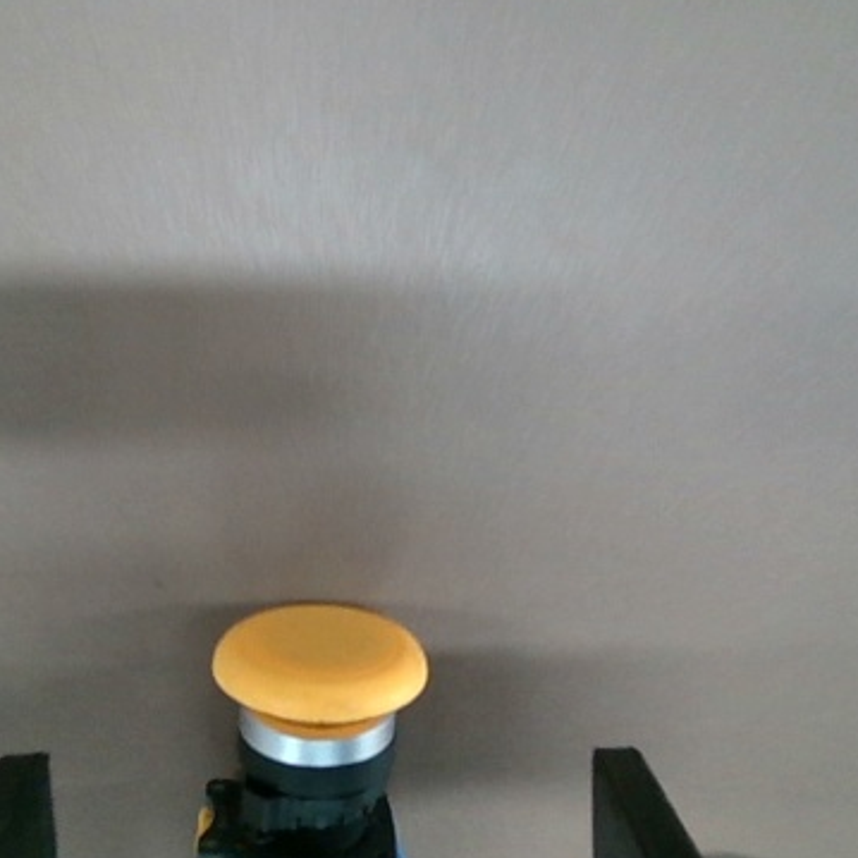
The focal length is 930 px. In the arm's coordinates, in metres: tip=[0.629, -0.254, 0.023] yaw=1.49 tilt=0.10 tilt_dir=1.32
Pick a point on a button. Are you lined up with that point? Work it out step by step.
Button: at (311, 773)
Where the gripper would land: (322, 768)
Offset right in the image ≈ -0.002 m
Offset up in the image ≈ 0.002 m
Image right, in the arm's axes = (cos(yaw), sin(yaw)) = (cos(1.49), sin(1.49)) = (0.081, 0.997)
Image up, in the arm's axes = (-sin(yaw), cos(yaw)) = (-0.997, 0.081)
Move = offset right · image right + offset up · image up = -0.002 · (0.081, 0.997) + 0.002 · (-0.997, 0.081) = (-0.002, -0.002) m
New position = tip + move = (0.629, -0.254) + (-0.002, -0.002) = (0.627, -0.256) m
Distance to move = √((-0.002)² + (-0.002)²) = 0.003 m
Lined up (within 0.02 m)? 0.003 < 0.02, so yes
